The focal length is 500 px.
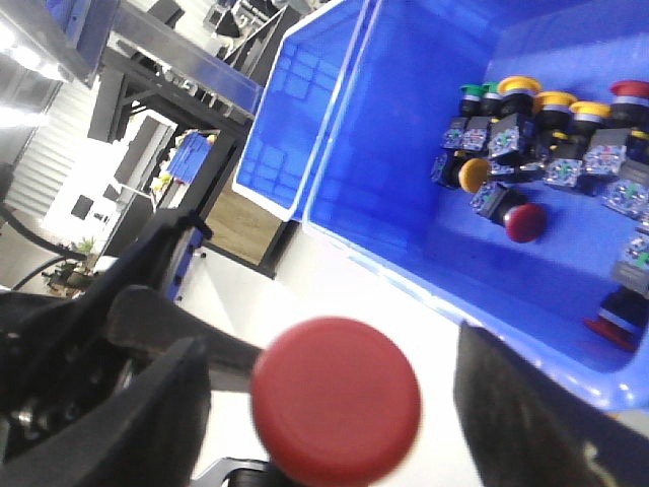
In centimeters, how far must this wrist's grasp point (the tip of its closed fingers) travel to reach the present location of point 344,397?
0.8

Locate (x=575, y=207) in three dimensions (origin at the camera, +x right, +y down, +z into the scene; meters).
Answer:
(0.224, -0.022, 0.443)

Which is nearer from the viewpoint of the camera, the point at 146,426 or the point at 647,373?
the point at 146,426

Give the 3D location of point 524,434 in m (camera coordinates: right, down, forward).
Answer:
(0.033, 0.033, 0.081)

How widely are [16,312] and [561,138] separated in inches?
17.43

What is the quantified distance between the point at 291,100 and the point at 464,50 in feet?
1.513

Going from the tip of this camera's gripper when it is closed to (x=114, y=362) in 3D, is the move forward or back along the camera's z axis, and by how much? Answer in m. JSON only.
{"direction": "forward", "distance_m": 0.062}

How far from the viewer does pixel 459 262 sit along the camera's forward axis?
0.551 metres

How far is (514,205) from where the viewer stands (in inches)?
18.71

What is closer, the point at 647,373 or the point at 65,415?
the point at 65,415

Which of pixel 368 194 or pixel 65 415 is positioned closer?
pixel 65 415

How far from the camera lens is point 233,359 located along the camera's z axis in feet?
0.554

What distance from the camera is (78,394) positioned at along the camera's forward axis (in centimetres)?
16.8

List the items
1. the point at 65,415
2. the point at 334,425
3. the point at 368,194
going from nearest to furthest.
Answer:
the point at 334,425 < the point at 65,415 < the point at 368,194

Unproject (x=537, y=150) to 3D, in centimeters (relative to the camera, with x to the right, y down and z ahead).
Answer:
(20.0, -7.5, 46.3)

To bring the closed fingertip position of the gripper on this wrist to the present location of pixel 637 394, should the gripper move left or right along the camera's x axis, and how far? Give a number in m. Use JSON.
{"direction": "right", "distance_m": 0.120}

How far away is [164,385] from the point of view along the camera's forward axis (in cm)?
9.0

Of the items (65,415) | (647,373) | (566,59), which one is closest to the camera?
(65,415)

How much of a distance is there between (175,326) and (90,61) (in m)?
0.780

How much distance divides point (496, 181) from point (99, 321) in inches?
17.18

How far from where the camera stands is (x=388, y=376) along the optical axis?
11.3 cm

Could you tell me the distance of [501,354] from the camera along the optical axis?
9.7 centimetres

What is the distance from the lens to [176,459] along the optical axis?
9.5 cm

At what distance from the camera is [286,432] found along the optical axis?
4.14 inches

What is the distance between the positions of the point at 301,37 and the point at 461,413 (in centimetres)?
90.7

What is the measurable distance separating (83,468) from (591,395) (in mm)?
211

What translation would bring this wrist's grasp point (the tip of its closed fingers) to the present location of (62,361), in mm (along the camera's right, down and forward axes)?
(-89, 11, 50)
